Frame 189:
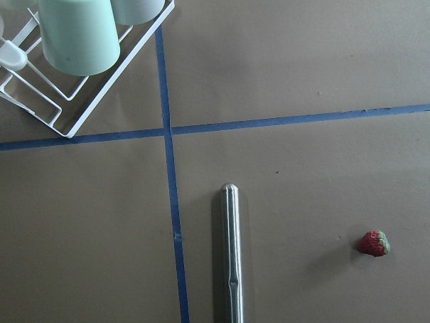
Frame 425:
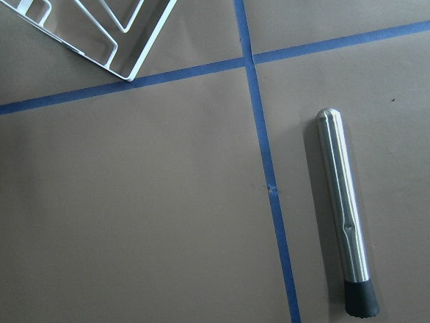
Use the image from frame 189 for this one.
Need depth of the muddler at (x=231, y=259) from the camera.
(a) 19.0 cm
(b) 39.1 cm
b
